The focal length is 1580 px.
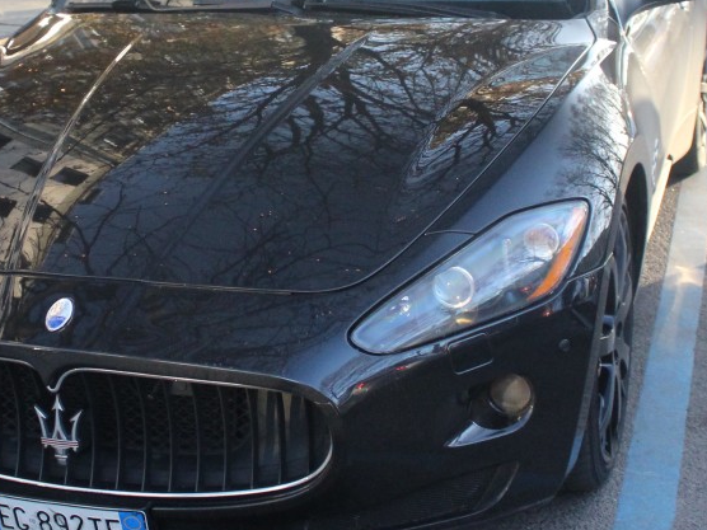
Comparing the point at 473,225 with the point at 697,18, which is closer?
the point at 473,225

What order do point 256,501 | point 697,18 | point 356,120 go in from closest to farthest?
point 256,501 → point 356,120 → point 697,18

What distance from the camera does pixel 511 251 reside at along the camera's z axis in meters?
3.49

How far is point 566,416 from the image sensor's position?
11.6 ft

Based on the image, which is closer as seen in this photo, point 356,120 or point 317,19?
point 356,120

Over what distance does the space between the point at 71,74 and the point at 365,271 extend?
1.34 meters

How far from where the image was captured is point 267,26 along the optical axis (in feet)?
15.3

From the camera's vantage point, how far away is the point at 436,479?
133 inches

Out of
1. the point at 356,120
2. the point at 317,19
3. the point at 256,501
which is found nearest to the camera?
the point at 256,501

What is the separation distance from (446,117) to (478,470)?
931 mm

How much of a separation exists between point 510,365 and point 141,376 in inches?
30.8

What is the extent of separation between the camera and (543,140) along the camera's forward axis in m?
3.81

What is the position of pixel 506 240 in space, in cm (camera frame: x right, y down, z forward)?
(34, -5, 350)

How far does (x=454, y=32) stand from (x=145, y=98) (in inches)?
38.5

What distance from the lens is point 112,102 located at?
4.06m

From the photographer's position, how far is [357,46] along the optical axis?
4388 mm

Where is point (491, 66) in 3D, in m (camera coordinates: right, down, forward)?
(0.37, -0.53, 4.24)

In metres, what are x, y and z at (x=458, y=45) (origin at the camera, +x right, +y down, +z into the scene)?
(0.29, -0.61, 4.41)

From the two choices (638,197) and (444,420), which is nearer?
(444,420)

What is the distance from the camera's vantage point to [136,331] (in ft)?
10.7

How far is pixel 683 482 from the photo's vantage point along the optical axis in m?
4.26

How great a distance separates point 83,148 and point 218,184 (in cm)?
41

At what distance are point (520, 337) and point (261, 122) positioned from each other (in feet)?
3.00
